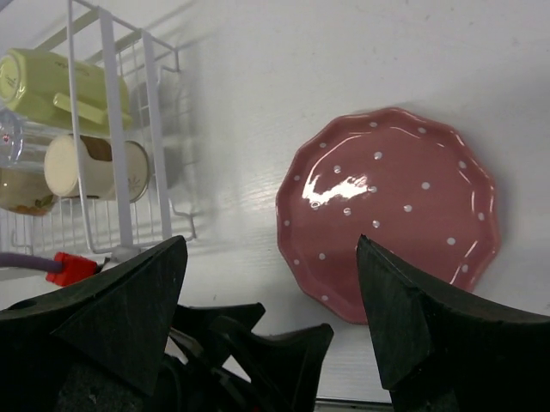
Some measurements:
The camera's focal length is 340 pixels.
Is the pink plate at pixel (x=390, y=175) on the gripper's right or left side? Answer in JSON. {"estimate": "right"}
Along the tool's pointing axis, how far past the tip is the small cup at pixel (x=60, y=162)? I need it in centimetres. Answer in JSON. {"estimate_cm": 17.1}
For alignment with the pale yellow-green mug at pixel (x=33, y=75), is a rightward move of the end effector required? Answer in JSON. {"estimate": false}
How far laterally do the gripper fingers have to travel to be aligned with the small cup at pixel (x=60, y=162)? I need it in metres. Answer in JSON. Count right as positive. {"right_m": -0.224}
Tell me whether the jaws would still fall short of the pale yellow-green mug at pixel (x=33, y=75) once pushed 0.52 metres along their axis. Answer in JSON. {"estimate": false}
